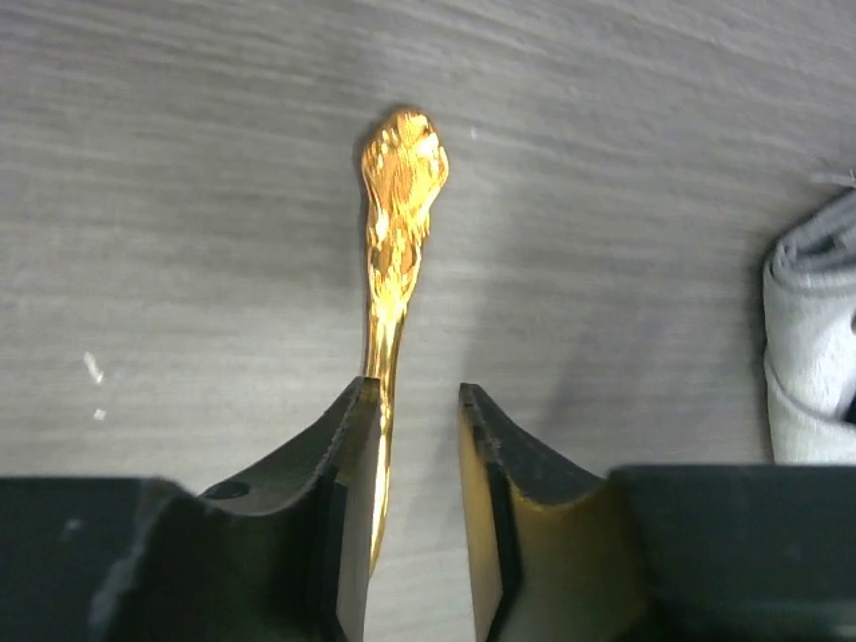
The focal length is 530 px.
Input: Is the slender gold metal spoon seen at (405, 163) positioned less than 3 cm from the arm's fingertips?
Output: No
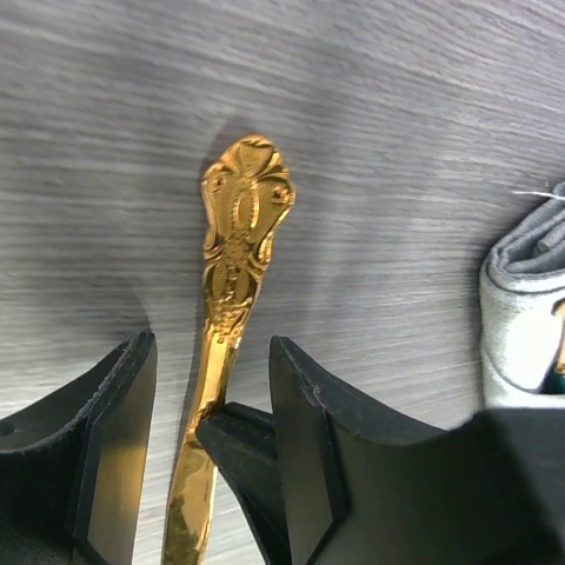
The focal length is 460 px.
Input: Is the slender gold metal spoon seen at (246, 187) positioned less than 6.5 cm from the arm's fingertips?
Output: Yes
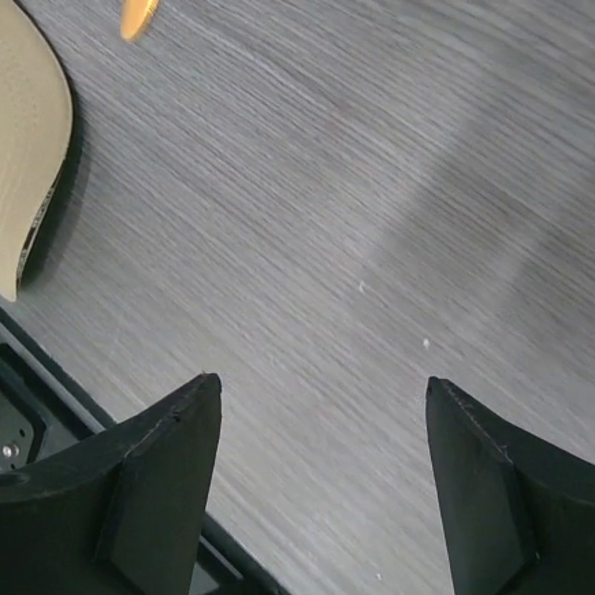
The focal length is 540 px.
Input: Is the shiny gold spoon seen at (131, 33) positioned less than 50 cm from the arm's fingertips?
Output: Yes
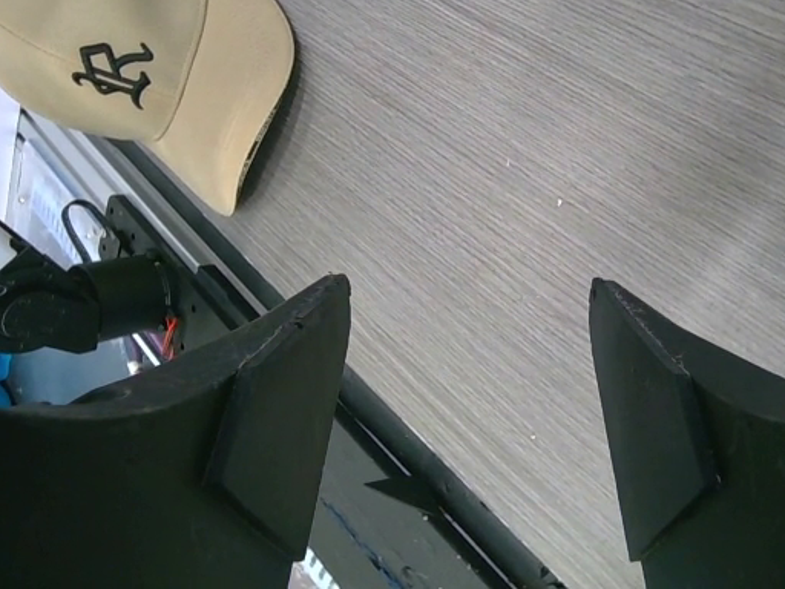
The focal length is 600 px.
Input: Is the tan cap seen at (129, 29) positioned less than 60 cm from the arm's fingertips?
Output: Yes
